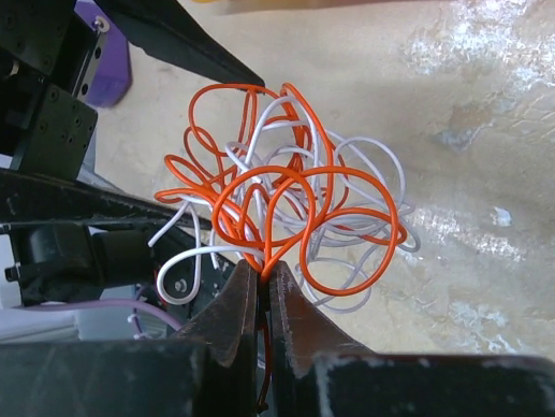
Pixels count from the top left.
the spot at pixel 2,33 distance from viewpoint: 15cm
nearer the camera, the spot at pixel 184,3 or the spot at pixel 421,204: The spot at pixel 421,204
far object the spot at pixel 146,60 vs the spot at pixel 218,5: The spot at pixel 146,60
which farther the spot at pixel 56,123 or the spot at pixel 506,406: The spot at pixel 56,123
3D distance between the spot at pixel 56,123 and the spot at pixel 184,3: 29cm
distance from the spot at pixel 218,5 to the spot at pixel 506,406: 41cm
